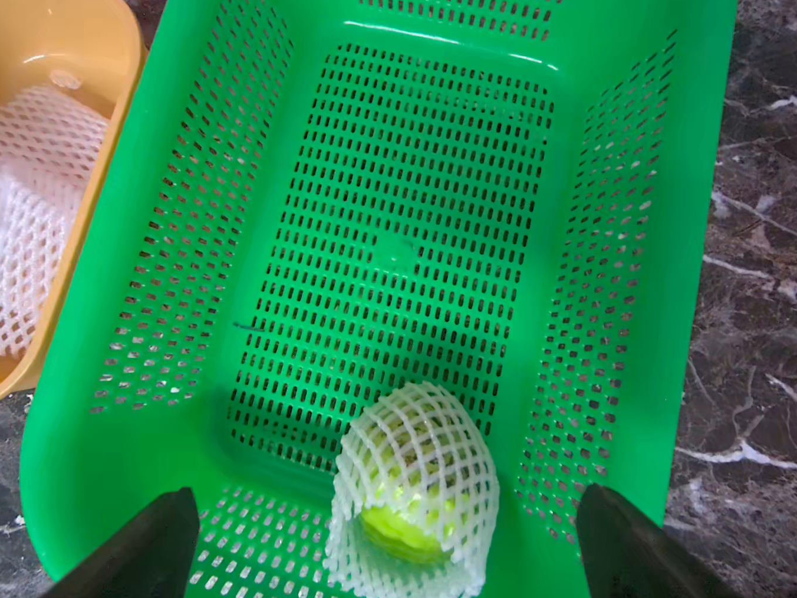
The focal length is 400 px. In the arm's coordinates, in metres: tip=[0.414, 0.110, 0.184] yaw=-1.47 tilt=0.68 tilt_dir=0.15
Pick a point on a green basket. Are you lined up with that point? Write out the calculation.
Green basket: pixel (95, 414)
Spot straight below the gripper: (389, 450)
Gap right in the picture ≈ -0.140 m
Gap up in the picture ≈ 0.014 m
Picture right, in the arm's axes = (cos(yaw), sin(yaw)) = (cos(-1.47), sin(-1.47)) = (0.101, -0.995)
Picture up, in the arm's axes = (-sin(yaw), cos(yaw)) = (0.995, 0.101)
Move = gap right × picture right + gap up × picture up = -0.140 × (0.101, -0.995) + 0.014 × (0.995, 0.101) = (0.000, 0.141) m
Target = tip + move = (0.414, 0.110) + (0.000, 0.141) = (0.414, 0.251) m
Distance to move = √(0.000² + 0.141²) = 0.141 m
Lined up (within 0.02 m)? 0.141 ≥ 0.02, so no
